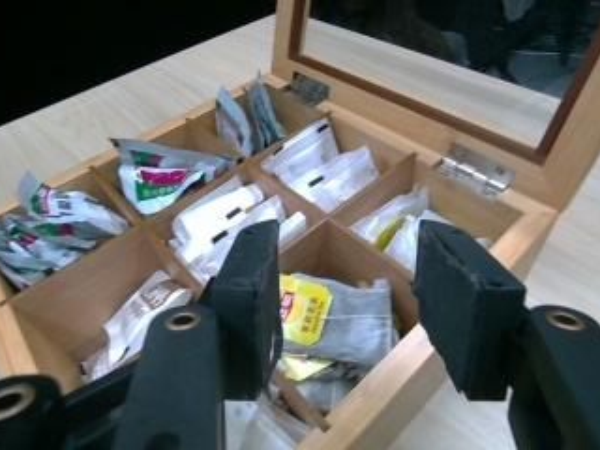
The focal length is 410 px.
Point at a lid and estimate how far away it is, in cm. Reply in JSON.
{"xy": [434, 100], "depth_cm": 24.0}
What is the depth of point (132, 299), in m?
0.222
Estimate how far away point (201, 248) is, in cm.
21.1
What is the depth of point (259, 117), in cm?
27.2
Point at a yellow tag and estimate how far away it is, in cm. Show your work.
Location: (306, 297)
Opposite edges: (290, 341), (308, 281)
Span in pixels = √((308 − 290)² + (341 − 281)²) = 63 px
Actual span ≈ 2.8 cm
Depth = focal length × actual span ÷ span in pixels = 410 × 2.8 ÷ 63 = 18.2 cm
